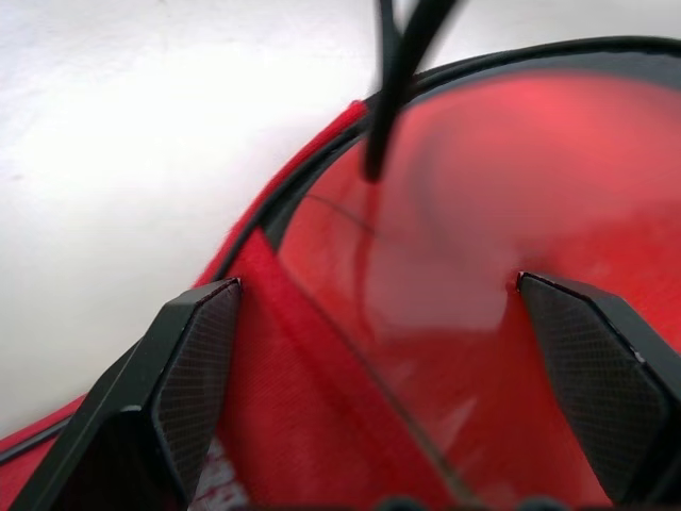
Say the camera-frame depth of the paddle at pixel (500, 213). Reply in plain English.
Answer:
From where the picture was taken, the paddle at pixel (500, 213) is about 11.0 cm away.
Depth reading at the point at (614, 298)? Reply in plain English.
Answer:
The point at (614, 298) lies at roughly 7.7 cm from the camera.
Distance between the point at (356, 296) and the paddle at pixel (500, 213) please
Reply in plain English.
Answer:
Measured in 3D, the distance from the point at (356, 296) to the paddle at pixel (500, 213) is 4.5 cm.
